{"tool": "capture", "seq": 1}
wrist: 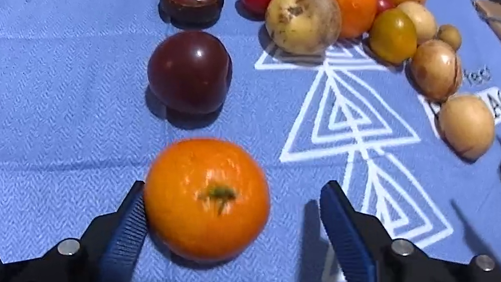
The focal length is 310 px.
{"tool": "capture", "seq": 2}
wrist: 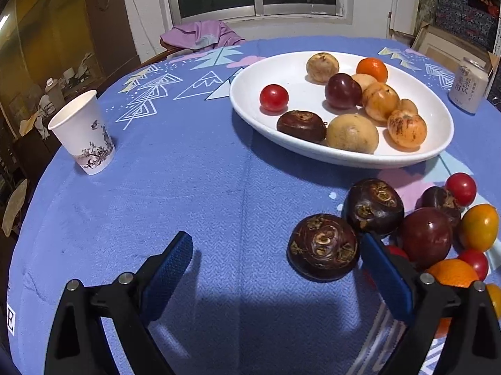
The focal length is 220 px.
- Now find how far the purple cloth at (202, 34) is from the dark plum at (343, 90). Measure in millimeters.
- My estimate is 944mm.
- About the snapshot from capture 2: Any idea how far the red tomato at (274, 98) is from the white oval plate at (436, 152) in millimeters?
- Roughly 157mm.
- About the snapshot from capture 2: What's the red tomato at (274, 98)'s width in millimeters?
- It's about 29mm across.
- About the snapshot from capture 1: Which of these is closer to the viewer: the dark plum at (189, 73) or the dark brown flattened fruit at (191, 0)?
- That would be the dark plum.
